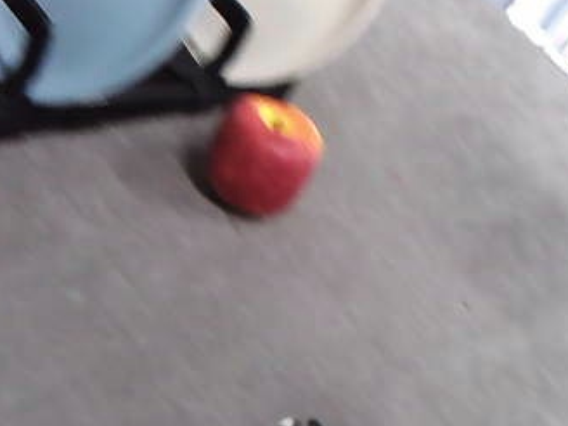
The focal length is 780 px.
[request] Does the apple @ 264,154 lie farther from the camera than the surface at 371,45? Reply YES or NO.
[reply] NO
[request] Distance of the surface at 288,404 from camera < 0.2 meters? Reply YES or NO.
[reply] NO
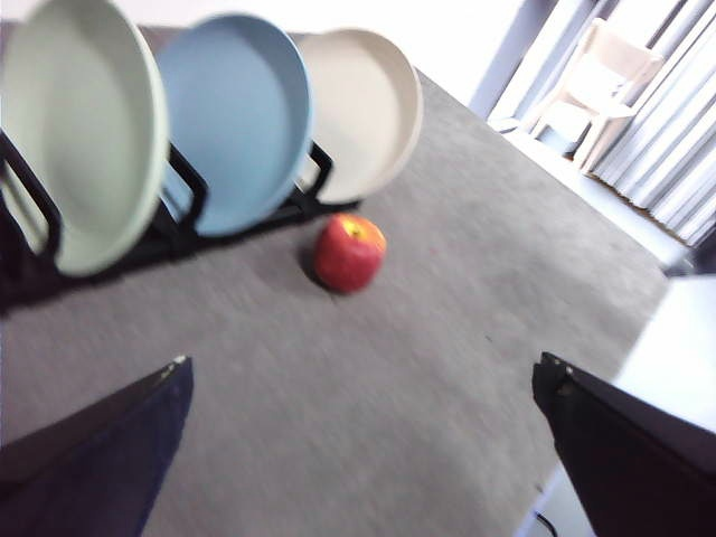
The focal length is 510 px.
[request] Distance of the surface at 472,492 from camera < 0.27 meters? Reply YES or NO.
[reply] NO
